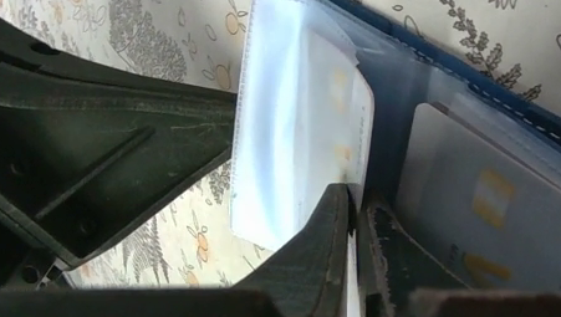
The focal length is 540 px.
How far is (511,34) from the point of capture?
107 mm

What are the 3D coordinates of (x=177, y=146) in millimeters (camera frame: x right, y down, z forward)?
(-34, -4, 191)

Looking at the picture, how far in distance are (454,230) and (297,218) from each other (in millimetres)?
63

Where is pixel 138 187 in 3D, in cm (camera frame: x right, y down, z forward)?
(-4.9, 1.0, 20.0)

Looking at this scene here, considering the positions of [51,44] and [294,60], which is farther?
[51,44]

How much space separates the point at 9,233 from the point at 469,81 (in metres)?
0.163

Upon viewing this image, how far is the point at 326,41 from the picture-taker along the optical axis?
0.148m

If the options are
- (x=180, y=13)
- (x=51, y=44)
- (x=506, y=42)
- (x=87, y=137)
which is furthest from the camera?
(x=51, y=44)

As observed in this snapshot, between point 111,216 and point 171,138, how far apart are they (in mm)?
40

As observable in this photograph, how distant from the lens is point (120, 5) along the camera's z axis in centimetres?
28.5

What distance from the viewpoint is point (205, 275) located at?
28.6cm

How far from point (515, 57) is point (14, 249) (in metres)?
0.176

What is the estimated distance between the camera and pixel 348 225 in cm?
12.0

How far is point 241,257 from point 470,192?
0.468ft

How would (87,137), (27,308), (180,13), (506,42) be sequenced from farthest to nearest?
(180,13) → (87,137) → (506,42) → (27,308)

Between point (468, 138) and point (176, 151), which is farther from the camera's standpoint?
point (176, 151)

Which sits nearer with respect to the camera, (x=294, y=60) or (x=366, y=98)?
(x=366, y=98)

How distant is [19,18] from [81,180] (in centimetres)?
34.4

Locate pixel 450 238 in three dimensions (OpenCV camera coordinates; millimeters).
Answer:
(42, 20, 129)

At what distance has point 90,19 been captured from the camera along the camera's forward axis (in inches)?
13.00

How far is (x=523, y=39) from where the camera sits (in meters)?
0.105

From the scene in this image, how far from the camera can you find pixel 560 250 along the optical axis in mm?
102

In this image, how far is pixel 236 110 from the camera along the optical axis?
0.180m
